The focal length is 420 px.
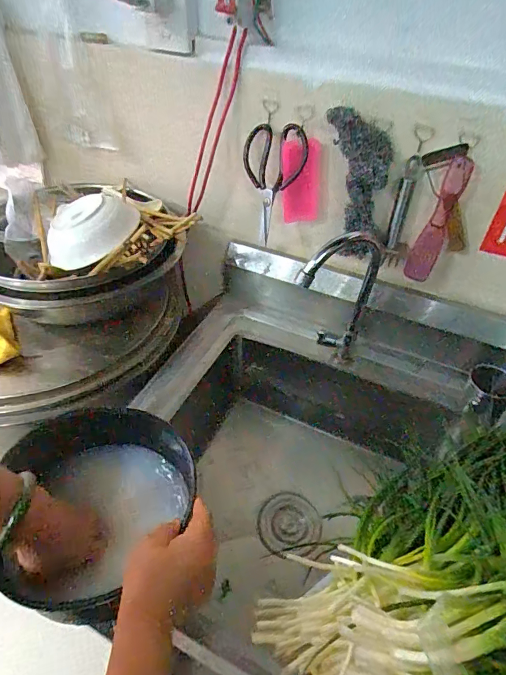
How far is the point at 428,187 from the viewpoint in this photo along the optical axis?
24.48 inches

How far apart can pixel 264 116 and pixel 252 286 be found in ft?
1.041

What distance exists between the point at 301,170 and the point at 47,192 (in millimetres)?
560

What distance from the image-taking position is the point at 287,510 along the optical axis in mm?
780

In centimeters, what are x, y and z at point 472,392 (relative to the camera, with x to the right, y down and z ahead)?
(39.8, 9.9, 75.2)

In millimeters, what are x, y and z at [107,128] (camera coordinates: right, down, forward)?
(-298, -427, 851)

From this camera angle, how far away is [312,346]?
2.674 ft

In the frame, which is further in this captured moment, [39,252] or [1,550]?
[39,252]

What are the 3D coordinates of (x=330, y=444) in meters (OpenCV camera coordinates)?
(0.157, 0.217, 0.847)

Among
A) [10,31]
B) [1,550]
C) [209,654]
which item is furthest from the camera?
[10,31]

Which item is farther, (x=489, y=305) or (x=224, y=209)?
(x=224, y=209)

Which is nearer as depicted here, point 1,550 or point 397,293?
point 1,550

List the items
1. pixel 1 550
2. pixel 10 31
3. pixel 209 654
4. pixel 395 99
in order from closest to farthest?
1. pixel 1 550
2. pixel 209 654
3. pixel 395 99
4. pixel 10 31

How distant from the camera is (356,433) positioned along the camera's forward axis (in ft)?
2.735

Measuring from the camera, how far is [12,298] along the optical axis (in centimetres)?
64.9

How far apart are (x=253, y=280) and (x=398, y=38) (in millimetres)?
464

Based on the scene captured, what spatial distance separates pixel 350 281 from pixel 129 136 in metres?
0.562

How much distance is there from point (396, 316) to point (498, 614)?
22.09 inches

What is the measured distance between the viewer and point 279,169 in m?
0.677

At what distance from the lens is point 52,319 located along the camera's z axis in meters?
0.718

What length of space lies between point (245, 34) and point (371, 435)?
0.727 metres

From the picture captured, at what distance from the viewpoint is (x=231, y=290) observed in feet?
2.905

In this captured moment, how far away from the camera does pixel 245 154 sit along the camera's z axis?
0.743 m
